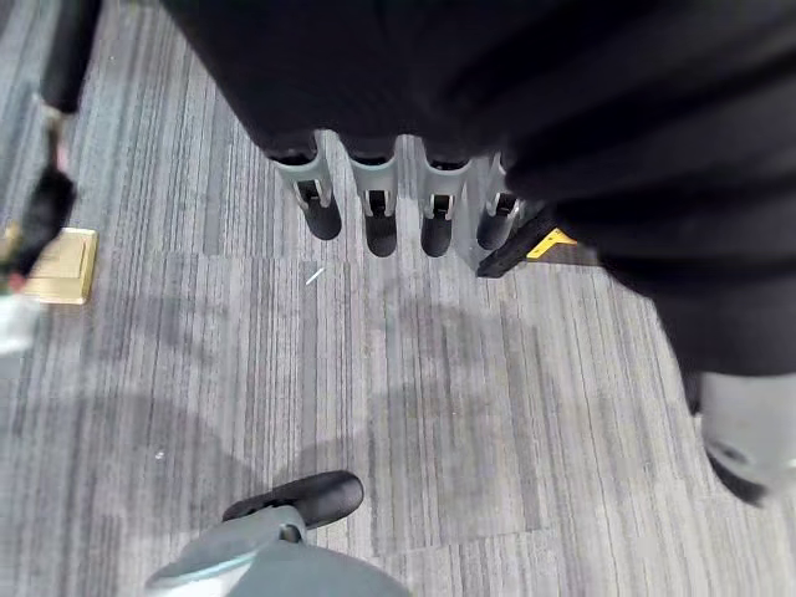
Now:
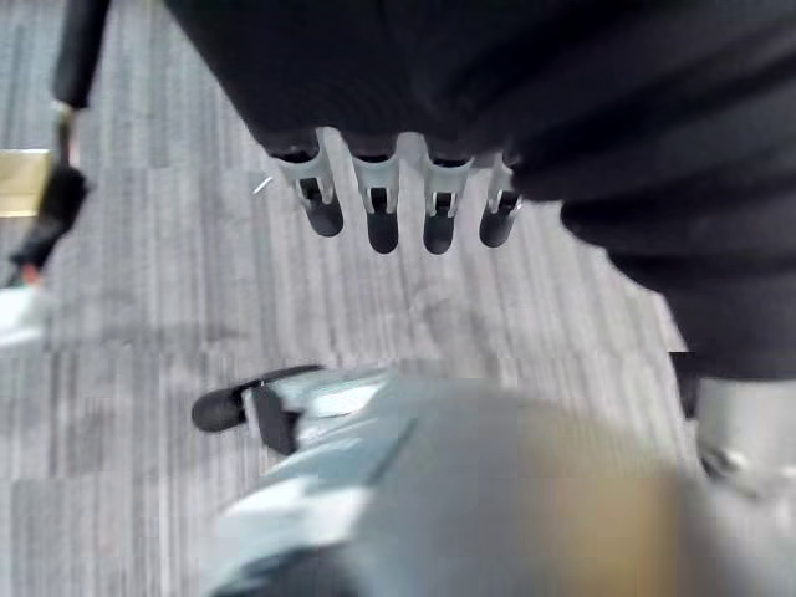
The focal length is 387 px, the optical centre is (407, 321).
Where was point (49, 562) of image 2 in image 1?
out of view
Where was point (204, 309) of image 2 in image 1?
[243, 410]
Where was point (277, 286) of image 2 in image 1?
[320, 385]
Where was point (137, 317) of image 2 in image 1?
[173, 420]
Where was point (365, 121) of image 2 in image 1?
on the gripper
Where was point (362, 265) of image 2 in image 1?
[408, 363]
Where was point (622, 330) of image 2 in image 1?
[662, 440]
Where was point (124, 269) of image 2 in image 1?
[165, 363]
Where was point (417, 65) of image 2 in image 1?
on the gripper
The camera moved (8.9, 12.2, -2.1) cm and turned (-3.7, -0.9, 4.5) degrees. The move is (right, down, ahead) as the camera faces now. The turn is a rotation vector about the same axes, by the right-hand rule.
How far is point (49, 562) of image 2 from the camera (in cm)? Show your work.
Same point in image 1: out of view, so can't triangulate
Depth: about 49.1 cm
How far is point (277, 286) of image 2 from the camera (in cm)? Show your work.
Same point in image 1: (320, 385)
Lens distortion: small
Without the rotation = (320, 385) rotated by (3.7, 0.9, -4.5) degrees = (331, 366)
Parallax in y = 366 - 286 = 80 px
Pixels from centre = 366 - 321 = 45 px
Depth = (focal length * move down - pixels from centre * move ahead) / parallax = (387 * 12.2 - 45 * (-2.1)) / 80 = (4721.4 - (-94.5)) / 80 = 4815.9 / 80 = 60.2 cm
